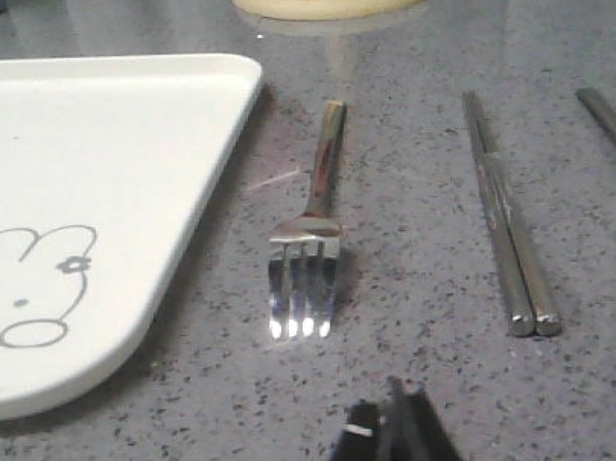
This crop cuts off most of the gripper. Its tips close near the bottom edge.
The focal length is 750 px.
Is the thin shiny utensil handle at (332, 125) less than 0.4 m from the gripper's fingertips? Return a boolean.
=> True
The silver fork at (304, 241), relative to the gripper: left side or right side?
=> Pretty sure it's left.
